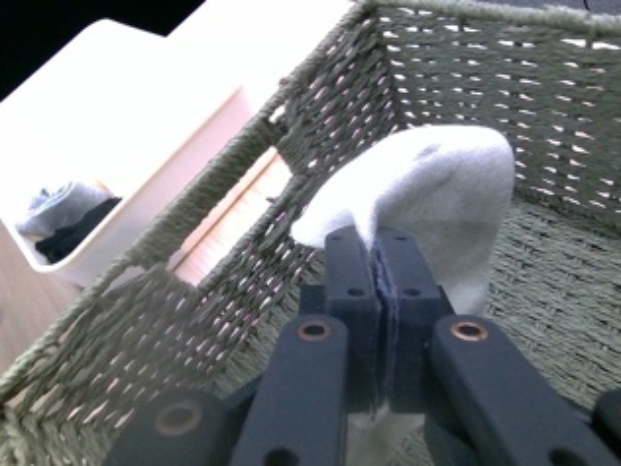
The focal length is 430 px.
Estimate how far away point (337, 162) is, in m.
0.255
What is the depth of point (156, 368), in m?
0.223
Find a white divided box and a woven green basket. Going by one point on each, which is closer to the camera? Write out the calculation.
White divided box: at (124, 115), depth ≈ 45.3 cm
Woven green basket: at (610, 93), depth ≈ 17.2 cm
Compare the depths: 17.2 < 45.3
Closer to the camera: woven green basket
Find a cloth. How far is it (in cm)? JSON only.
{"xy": [63, 201], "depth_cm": 30.5}
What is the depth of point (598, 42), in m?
0.160
